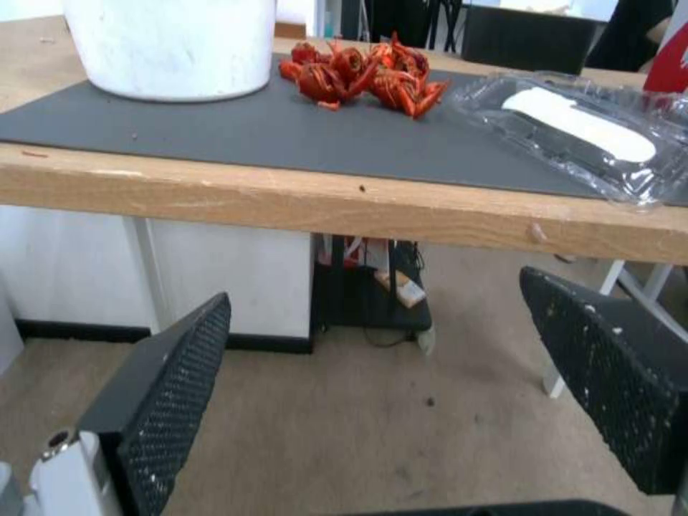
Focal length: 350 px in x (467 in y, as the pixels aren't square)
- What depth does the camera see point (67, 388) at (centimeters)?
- About 103.7 cm.
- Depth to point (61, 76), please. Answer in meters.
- Looks like 0.360 m.
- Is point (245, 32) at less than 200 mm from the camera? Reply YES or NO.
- NO
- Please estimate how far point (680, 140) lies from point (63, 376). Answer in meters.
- approx 1.412 m
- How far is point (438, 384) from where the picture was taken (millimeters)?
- Looks like 1139 mm.
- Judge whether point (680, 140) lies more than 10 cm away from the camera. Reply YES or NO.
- YES
